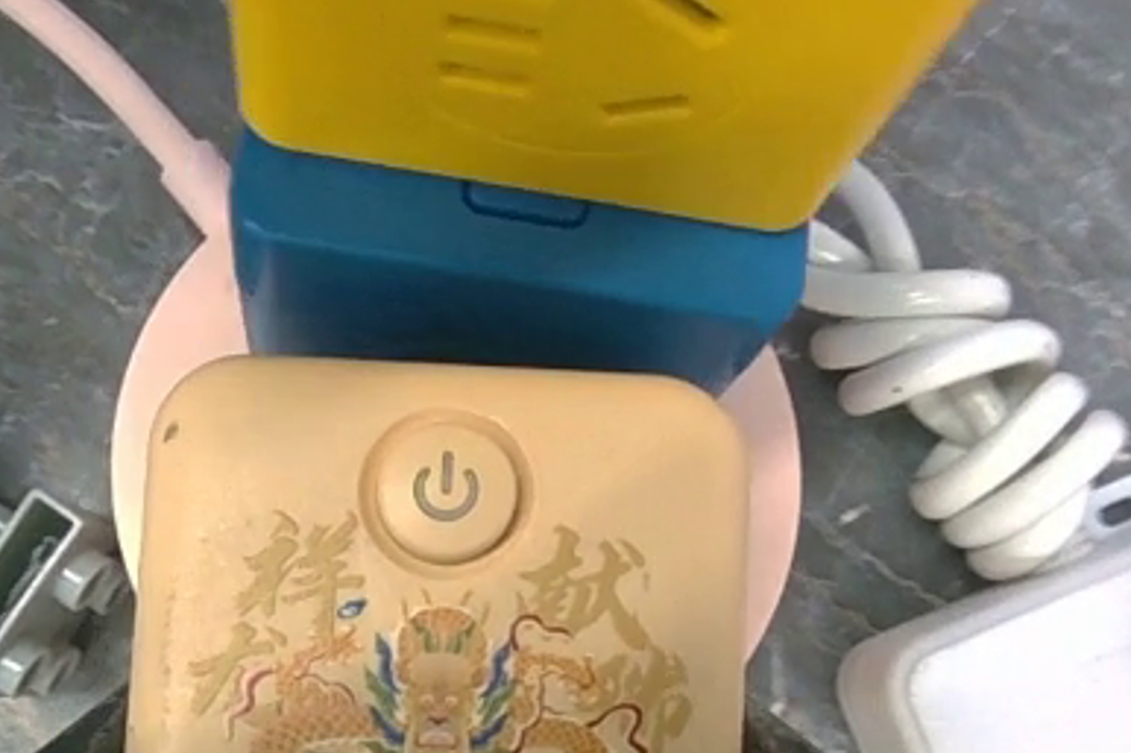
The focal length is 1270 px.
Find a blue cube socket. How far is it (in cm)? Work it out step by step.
Position in the image: (405, 265)
Opposite edges: (235, 239), (775, 331)
Apparent size = √((775 − 235)² + (331 − 239)²) = 548 px
Real size ≈ 4.8 cm
Distance from the camera = focal length × real size / apparent size = 1270 × 4.8 / 548 = 11.1 cm
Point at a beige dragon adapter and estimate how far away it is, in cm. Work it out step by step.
Position in the image: (440, 584)
Opposite edges: (137, 656), (743, 685)
Apparent size = √((743 − 137)² + (685 − 656)²) = 607 px
Real size ≈ 5.5 cm
Distance from the camera = focal length × real size / apparent size = 1270 × 5.5 / 607 = 11.5 cm
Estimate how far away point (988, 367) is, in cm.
18.8
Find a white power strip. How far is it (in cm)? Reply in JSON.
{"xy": [1044, 701], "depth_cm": 18.4}
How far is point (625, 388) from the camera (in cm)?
11.5
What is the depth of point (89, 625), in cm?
21.3
